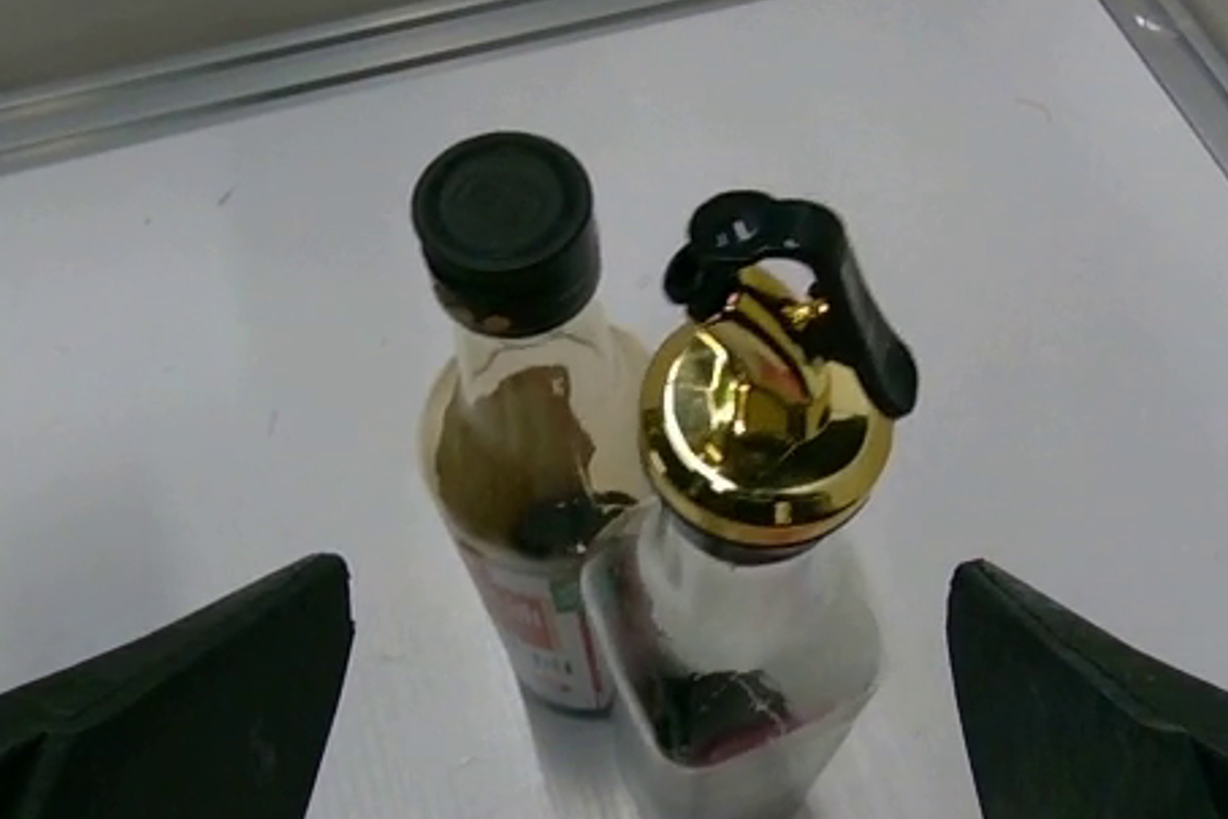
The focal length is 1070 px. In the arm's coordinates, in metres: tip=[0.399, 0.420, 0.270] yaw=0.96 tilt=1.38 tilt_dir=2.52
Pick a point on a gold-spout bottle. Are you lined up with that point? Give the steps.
Gold-spout bottle: at (730, 614)
Spot straight below the gripper: (649, 705)
Offset right in the picture: about 0.014 m
Offset up in the picture: about 0.009 m
Picture right, in the arm's axes = (cos(yaw), sin(yaw)) = (cos(0.96), sin(0.96)) = (0.574, 0.819)
Picture up, in the arm's axes = (-sin(yaw), cos(yaw)) = (-0.819, 0.574)
Move = offset right * picture right + offset up * picture up = 0.014 * (0.574, 0.819) + 0.009 * (-0.819, 0.574) = (0.001, 0.017) m
Goal = tip + move = (0.399, 0.420) + (0.001, 0.017) = (0.400, 0.437) m
Length of the move = sqrt(0.001^2 + 0.017^2) = 0.017 m
Lined up (within 0.02 m)? 0.017 < 0.02, so yes
